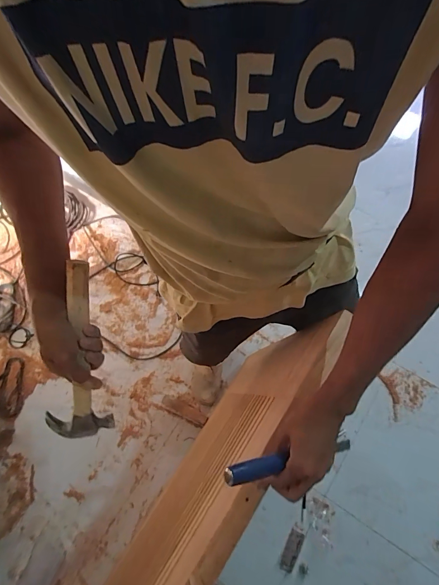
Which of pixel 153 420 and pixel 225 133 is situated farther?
pixel 153 420

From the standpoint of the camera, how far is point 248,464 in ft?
1.296

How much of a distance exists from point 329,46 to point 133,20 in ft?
0.362

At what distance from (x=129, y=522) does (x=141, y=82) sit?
4.263ft

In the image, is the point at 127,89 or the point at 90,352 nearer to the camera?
the point at 127,89

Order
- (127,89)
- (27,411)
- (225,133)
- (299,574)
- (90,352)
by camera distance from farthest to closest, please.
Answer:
(27,411)
(299,574)
(90,352)
(225,133)
(127,89)

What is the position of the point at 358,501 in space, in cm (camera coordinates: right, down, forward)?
(49.4, 75.1, 111.0)

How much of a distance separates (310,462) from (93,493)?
106.6 centimetres

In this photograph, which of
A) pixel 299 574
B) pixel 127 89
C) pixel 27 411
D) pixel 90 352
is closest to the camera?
pixel 127 89

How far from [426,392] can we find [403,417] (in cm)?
13.1

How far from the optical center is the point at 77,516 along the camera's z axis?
1.074 metres

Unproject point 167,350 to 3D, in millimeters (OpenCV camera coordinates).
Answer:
(-218, 249, 1315)

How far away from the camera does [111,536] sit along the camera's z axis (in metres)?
1.044

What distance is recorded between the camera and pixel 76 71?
20.2 cm

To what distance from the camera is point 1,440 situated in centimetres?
120.0

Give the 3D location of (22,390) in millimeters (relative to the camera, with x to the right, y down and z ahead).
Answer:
(-792, 396, 1227)

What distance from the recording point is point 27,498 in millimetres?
1089

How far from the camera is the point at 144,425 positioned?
3.940 feet

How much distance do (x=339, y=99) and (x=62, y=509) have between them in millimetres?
1413

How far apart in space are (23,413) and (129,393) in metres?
0.419

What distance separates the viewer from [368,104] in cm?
22.9

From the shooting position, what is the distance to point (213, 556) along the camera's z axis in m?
0.410

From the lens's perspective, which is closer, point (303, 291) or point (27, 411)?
point (303, 291)
